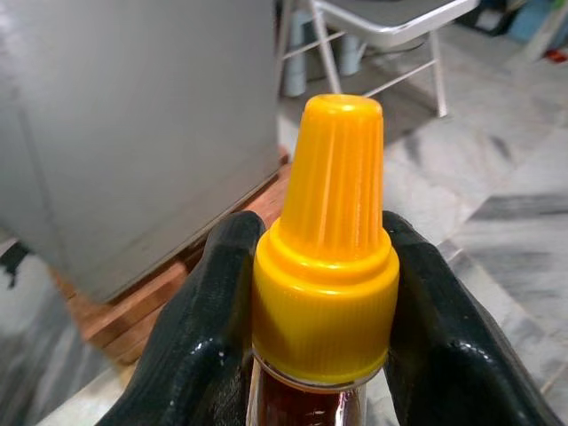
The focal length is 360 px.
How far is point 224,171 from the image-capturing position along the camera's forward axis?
0.66 m

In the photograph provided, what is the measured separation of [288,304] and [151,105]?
0.47m

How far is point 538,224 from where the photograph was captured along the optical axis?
96.5 centimetres

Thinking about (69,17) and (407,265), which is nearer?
(407,265)

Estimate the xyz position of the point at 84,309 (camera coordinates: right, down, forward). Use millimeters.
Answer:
(-371, 189, 666)

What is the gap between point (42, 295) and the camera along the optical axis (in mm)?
917

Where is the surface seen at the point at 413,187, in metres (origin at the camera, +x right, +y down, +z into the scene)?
(0.371, -0.057, 1.045)

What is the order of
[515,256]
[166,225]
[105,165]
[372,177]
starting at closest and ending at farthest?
[372,177]
[105,165]
[166,225]
[515,256]

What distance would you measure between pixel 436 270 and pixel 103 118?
45.8 centimetres

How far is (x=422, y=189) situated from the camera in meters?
1.04

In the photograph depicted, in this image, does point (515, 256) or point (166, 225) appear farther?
point (515, 256)

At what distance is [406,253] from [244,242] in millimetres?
34

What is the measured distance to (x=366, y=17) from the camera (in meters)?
0.81

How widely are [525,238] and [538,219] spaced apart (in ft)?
0.26

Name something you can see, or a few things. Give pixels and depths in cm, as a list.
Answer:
- sauce bottle (327, 257): 6.3 cm

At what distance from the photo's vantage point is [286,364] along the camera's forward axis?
0.230ft

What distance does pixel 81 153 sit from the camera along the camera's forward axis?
1.450ft

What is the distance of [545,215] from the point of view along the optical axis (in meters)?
0.98
